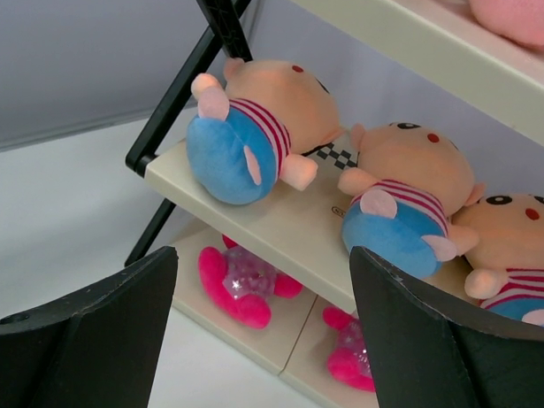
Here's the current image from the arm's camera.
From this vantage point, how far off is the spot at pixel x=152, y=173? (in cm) 31.4 centimeters.
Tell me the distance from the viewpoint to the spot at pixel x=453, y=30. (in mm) 163 millimeters.
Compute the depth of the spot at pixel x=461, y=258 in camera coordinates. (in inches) 14.6 inches.
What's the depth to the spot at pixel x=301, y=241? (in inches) 12.5 inches.
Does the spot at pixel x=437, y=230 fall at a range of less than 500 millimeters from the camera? Yes.
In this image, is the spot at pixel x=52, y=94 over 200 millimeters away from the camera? Yes.
